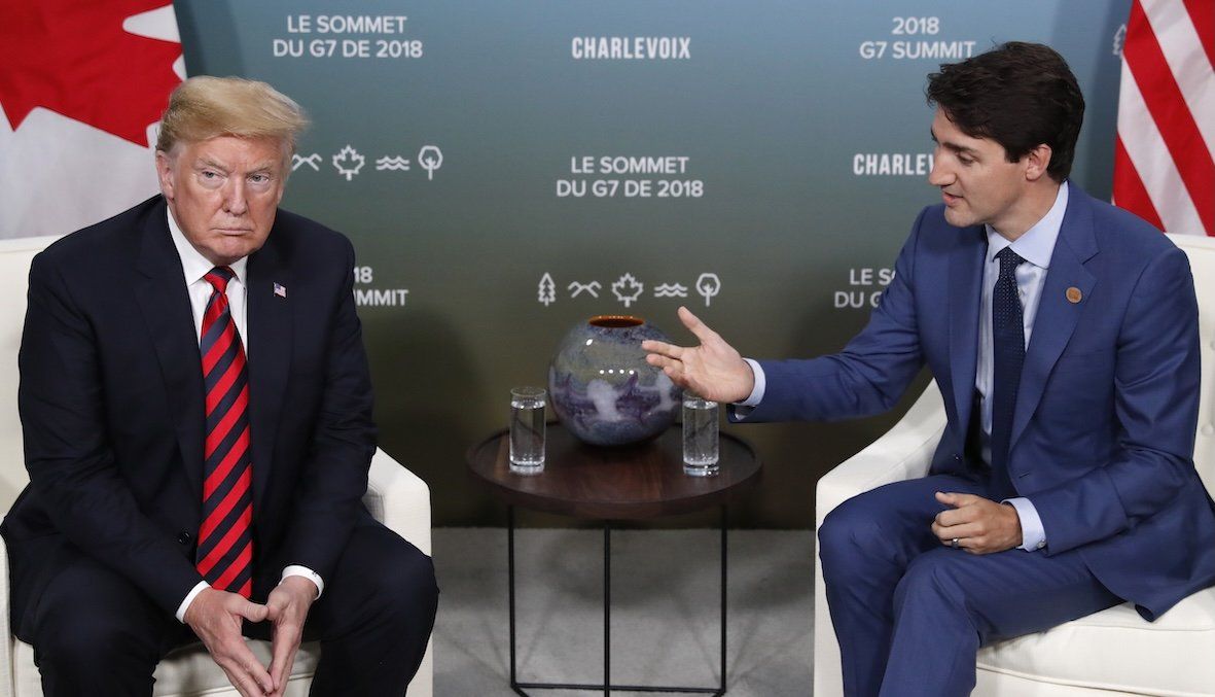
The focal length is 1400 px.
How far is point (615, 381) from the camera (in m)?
2.793
